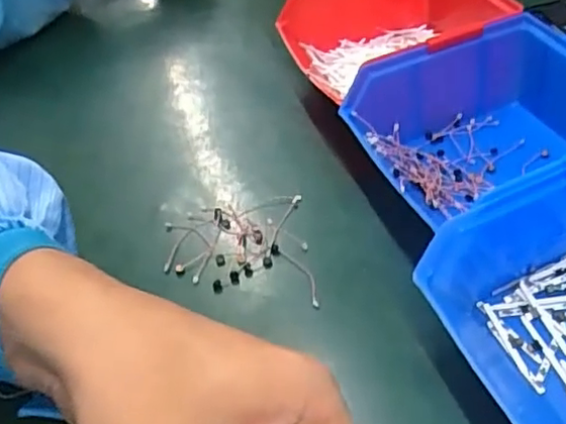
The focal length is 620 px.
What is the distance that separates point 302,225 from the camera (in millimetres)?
355

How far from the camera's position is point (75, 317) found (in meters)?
0.217

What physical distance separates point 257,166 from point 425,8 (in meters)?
0.186

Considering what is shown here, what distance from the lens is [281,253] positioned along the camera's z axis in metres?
0.344

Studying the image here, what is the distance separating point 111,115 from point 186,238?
152 mm

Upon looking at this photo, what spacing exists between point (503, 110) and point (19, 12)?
0.393 m

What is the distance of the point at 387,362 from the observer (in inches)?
11.48

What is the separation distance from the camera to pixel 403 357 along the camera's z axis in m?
0.291

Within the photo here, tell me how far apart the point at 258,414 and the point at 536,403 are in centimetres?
12.9

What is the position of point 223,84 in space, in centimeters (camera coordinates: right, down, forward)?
(-4.5, -9.9, 47.3)

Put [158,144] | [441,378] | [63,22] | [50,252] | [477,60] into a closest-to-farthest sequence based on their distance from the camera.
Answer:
1. [50,252]
2. [441,378]
3. [477,60]
4. [158,144]
5. [63,22]

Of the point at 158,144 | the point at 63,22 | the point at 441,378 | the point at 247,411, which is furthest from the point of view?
the point at 63,22

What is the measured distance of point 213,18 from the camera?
0.550 metres

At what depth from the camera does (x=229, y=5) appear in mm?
562

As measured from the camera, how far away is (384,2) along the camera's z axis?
44.5 cm

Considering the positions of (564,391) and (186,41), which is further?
(186,41)

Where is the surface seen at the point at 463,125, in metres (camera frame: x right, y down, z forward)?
(0.116, -0.056, 0.386)

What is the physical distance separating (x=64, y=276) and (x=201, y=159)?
0.620ft

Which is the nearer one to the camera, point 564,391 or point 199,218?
point 564,391

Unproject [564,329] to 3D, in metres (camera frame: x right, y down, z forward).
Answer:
(0.131, 0.054, 0.285)

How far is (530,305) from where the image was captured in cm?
29.5

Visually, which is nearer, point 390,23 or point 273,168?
point 273,168

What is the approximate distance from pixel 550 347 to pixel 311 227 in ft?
0.450
